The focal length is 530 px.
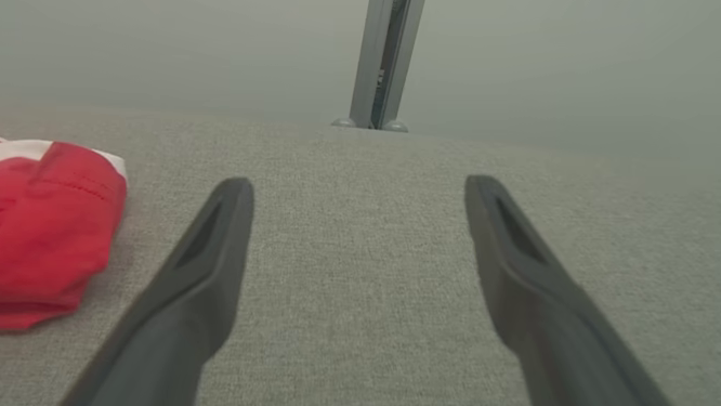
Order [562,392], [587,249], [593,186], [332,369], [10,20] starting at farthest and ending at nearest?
[10,20] > [593,186] > [587,249] > [332,369] > [562,392]

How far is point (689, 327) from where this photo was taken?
289 millimetres

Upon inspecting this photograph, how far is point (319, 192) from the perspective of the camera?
344mm

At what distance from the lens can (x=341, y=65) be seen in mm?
704

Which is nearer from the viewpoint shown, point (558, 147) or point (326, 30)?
point (326, 30)

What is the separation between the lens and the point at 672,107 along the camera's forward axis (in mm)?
781

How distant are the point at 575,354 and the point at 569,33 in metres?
0.736

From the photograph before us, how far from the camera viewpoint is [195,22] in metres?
0.654

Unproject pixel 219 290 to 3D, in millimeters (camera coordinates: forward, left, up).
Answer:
(82, 21, -13)

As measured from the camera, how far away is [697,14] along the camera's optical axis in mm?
699

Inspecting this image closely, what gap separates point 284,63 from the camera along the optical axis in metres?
0.696

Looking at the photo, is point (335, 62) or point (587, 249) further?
point (335, 62)

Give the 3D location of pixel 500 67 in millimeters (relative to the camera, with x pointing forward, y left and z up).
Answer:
(735, -197, 191)

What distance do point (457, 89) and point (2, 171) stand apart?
607 mm

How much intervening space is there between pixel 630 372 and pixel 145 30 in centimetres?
70.6

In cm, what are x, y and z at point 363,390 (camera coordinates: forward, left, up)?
(22.7, -0.1, -7.7)

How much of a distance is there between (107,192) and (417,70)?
0.563 m

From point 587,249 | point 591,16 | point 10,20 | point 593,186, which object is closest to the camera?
point 587,249

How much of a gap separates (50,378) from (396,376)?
0.451ft

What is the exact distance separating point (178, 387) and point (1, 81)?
30.51 inches

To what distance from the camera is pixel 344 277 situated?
0.915ft

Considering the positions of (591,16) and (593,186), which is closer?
(593,186)

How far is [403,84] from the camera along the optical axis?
2.439ft
